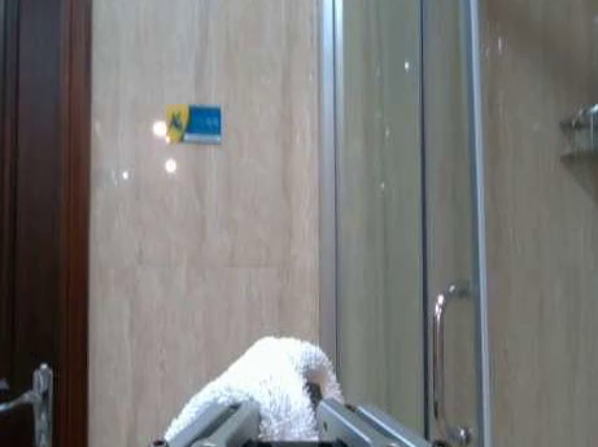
Prompt: Depth reading at the spot at pixel (293, 210) in cm?
Response: 96.2 cm

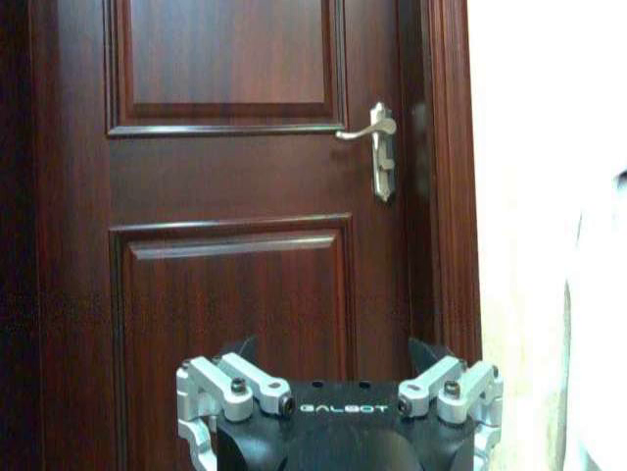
Prompt: Depth reading at the spot at pixel (185, 79) in cm?
Response: 59.2 cm

